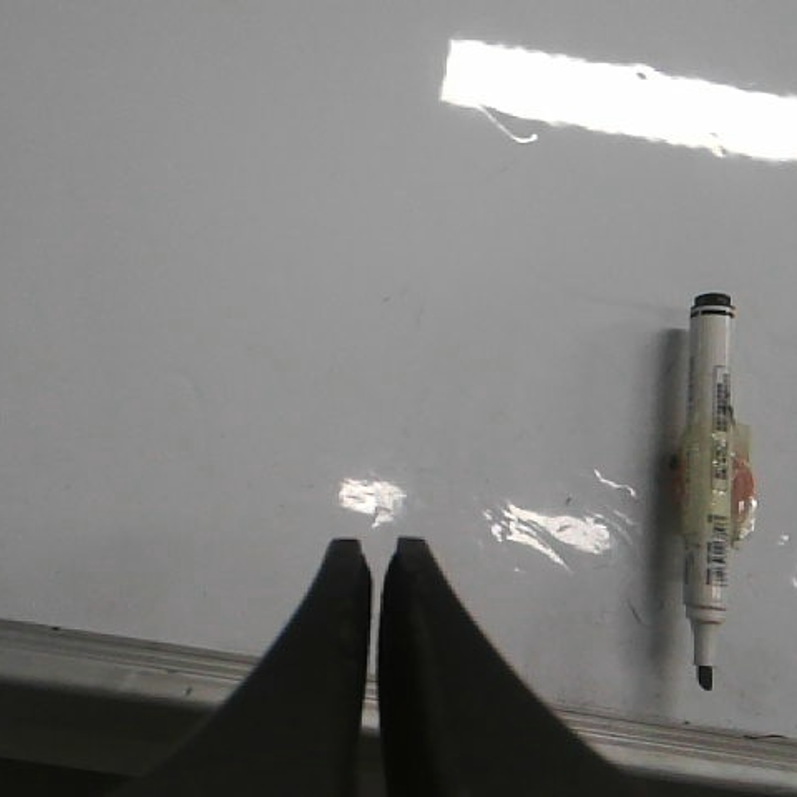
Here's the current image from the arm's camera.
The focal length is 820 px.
<question>How far forward until the jaws are level with the marker at (x=718, y=493) (centimetres)? Number only.</question>
<answer>15</answer>
<question>L/R offset to the marker at (x=718, y=493) from the tips (centimetres)? Number only. Positive means right.</question>
<answer>12</answer>
